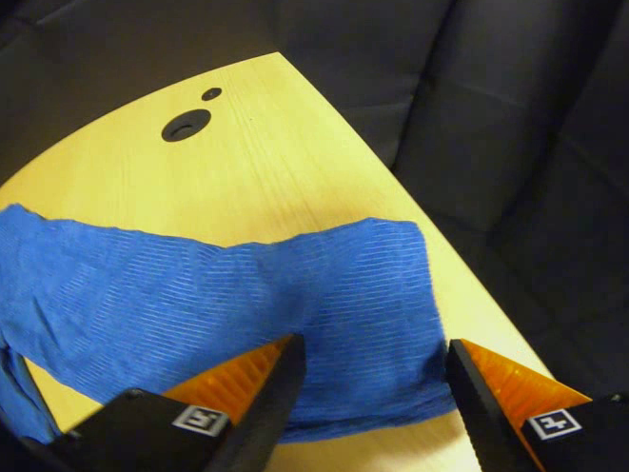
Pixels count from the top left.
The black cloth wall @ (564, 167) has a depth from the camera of 45.2cm.
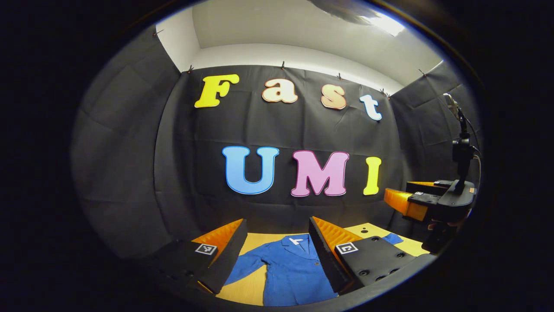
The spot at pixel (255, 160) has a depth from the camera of 77.4cm.
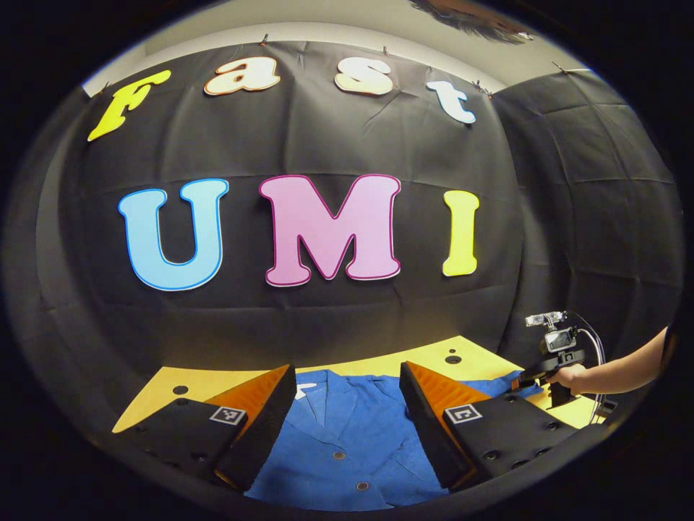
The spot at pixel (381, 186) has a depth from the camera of 54.5cm.
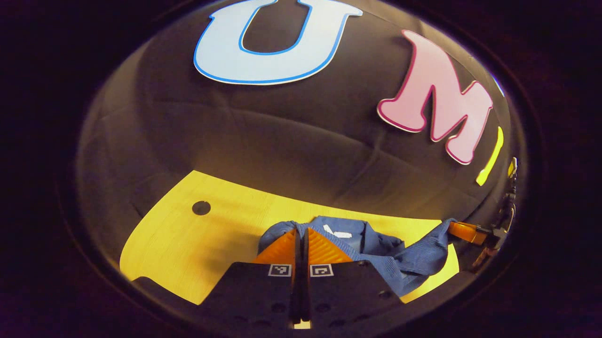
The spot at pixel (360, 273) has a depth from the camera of 6.2cm.
